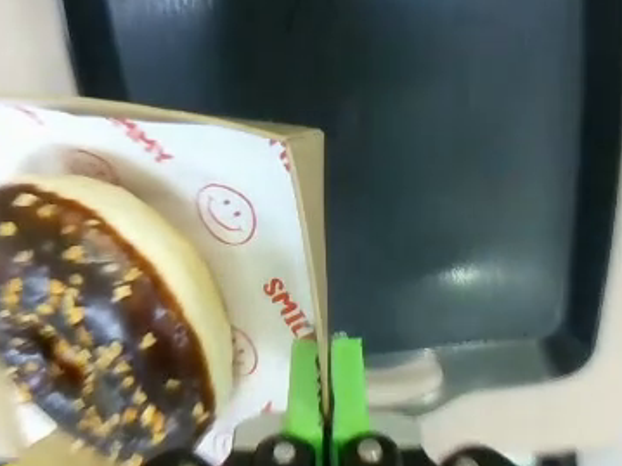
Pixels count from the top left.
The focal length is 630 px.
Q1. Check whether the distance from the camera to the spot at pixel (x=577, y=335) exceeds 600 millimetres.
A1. no

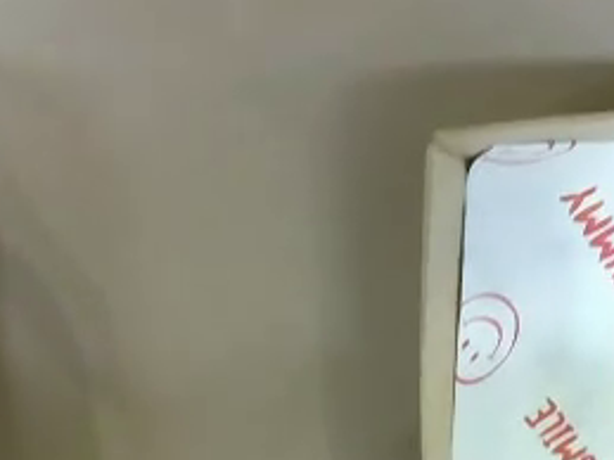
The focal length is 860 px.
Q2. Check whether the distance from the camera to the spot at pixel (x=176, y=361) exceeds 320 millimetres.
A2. no

